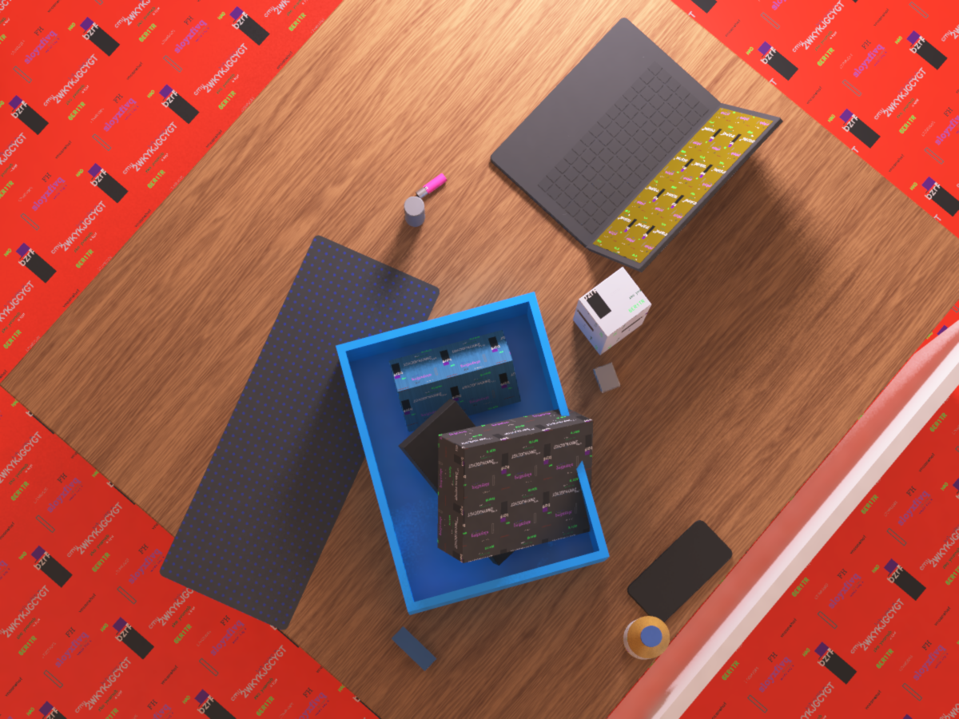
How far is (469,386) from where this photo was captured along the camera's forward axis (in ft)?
11.590

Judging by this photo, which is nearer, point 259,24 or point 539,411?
point 539,411

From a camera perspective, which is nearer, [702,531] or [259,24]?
[702,531]

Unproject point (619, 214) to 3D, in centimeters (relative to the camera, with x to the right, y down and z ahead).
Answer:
(21.2, -21.9, 364.4)

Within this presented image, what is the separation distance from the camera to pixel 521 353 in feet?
11.906

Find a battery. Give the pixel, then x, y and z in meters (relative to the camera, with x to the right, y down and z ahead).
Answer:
[431, 186], at (-0.073, -0.262, 3.653)

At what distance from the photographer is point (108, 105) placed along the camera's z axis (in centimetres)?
452.7

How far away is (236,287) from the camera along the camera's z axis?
364.3cm

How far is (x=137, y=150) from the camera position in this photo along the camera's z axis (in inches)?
177.79

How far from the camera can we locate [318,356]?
11.907 feet

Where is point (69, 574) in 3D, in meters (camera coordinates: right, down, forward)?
(-0.748, 0.393, 4.405)

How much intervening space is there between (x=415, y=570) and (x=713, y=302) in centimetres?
60.2

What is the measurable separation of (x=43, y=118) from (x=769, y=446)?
165.1 cm

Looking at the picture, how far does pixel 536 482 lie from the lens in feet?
11.325

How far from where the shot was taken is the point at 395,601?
3.579 meters

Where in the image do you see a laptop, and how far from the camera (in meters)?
(629, 148), 3.664 meters

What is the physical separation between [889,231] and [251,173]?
0.971 metres

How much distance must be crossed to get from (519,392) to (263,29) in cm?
123.8

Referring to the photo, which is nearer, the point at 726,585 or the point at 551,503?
the point at 551,503
